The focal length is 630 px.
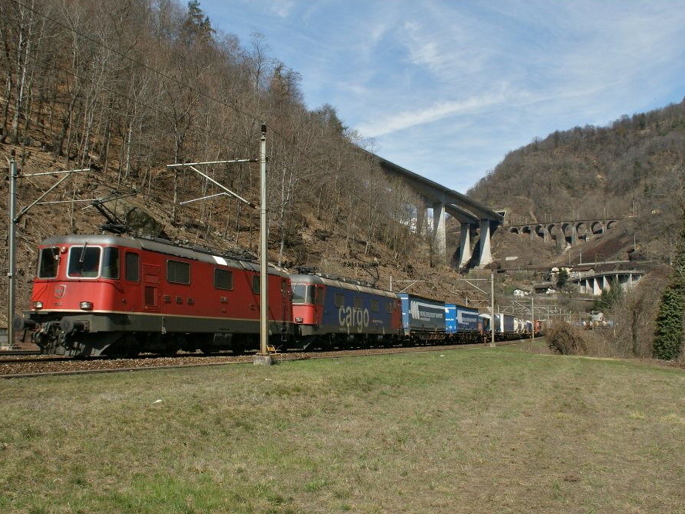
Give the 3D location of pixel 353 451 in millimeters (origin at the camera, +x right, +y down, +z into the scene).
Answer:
(175, 3187, 10253)

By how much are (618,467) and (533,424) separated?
11.0 ft

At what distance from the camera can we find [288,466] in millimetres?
8970

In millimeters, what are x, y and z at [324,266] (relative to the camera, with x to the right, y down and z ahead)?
(-1754, 908, 61290)

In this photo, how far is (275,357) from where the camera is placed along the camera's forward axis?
20.5 metres

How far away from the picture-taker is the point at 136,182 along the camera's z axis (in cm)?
5211

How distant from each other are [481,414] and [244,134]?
43.0 metres

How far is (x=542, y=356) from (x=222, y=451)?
31.7 metres

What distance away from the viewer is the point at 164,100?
174 feet

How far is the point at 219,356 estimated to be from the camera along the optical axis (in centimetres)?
2364

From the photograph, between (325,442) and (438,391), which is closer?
(325,442)

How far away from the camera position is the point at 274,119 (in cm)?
6299

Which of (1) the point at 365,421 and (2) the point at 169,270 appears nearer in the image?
(1) the point at 365,421

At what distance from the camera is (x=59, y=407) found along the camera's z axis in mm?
9802

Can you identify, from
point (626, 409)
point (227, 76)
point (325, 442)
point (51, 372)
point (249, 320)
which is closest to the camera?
point (325, 442)

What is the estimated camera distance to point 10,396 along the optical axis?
10871 millimetres

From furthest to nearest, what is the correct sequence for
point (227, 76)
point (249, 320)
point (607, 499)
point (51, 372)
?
point (227, 76) > point (249, 320) > point (51, 372) > point (607, 499)

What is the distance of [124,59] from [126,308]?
126 feet

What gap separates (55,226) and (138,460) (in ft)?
110

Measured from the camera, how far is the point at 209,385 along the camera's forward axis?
13.3 meters

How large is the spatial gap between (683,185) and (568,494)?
51.2m

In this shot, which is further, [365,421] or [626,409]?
[626,409]

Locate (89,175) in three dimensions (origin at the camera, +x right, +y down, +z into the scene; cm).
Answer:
(-1867, -605, 4592)
